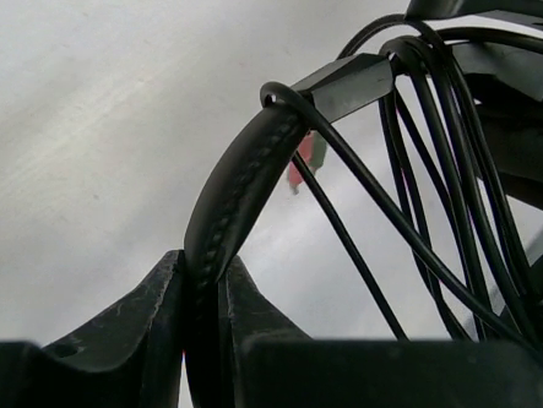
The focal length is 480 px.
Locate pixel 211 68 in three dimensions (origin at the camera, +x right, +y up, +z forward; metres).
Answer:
(-0.043, 0.097, 0.341)

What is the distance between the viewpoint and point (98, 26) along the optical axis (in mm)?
307

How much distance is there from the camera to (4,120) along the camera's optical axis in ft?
0.923

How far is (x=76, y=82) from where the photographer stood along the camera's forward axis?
30.1 centimetres

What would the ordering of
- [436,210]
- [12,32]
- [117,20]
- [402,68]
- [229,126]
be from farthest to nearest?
1. [436,210]
2. [229,126]
3. [117,20]
4. [12,32]
5. [402,68]

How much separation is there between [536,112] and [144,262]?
246mm

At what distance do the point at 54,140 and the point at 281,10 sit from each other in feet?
0.633

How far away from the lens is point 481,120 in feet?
0.502

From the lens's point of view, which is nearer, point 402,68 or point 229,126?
point 402,68

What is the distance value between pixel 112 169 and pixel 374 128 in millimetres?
212

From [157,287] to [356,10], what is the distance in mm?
346

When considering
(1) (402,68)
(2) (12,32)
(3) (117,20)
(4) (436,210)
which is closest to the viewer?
(1) (402,68)

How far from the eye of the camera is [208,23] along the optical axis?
1.118 ft

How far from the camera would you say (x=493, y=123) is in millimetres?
151

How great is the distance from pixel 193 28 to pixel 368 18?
0.150 metres

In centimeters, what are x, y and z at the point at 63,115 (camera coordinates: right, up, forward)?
(-13.4, 5.7, 29.7)

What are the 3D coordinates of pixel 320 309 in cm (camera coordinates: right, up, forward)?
(3.7, -8.2, 37.8)

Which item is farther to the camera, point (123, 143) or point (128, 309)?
point (123, 143)

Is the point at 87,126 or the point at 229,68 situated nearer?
the point at 87,126

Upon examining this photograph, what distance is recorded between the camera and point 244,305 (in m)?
0.101

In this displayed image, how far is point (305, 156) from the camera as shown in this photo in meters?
0.374

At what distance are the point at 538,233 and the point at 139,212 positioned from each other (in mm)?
375

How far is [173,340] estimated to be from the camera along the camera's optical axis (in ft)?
0.364
